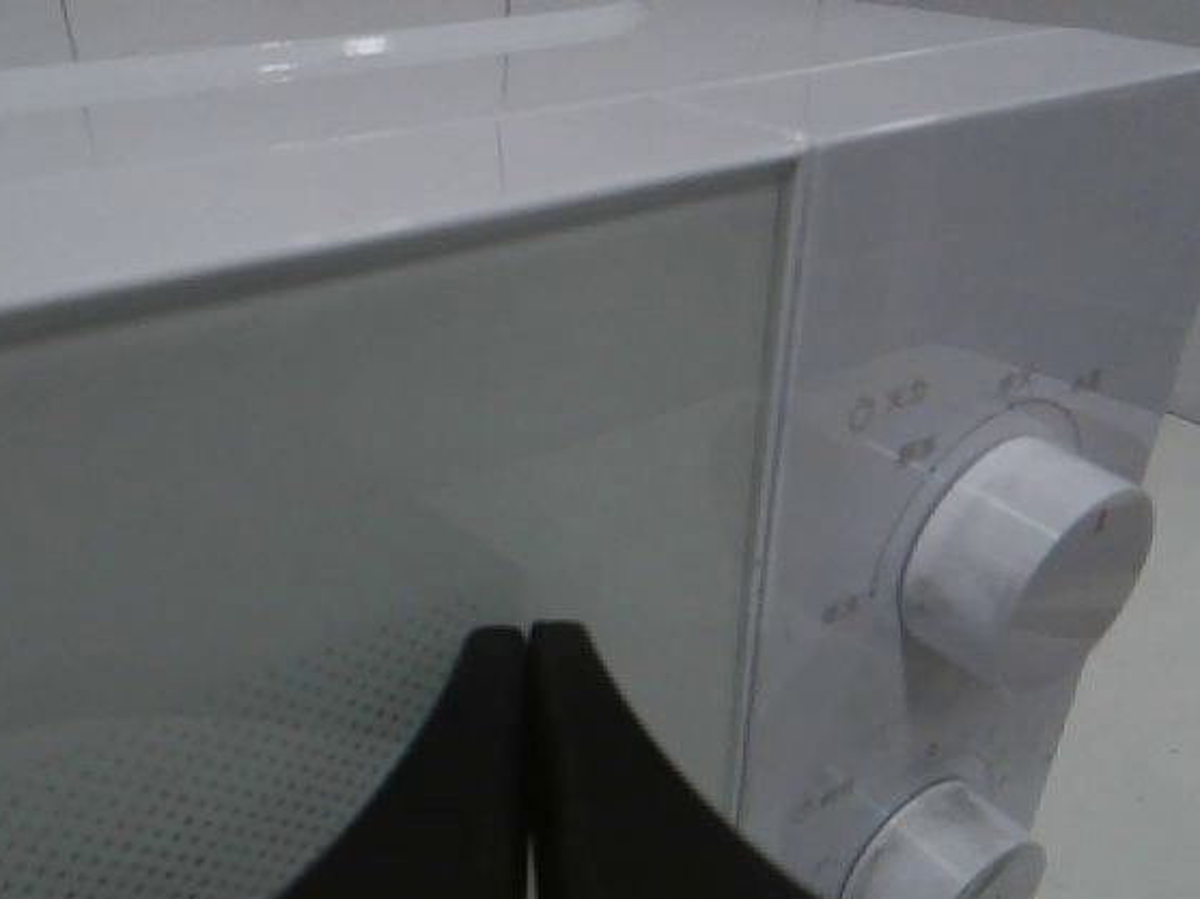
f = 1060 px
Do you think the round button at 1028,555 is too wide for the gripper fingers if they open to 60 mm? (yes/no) no
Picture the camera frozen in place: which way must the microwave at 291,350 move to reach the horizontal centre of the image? right
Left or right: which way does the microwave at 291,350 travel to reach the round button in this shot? right
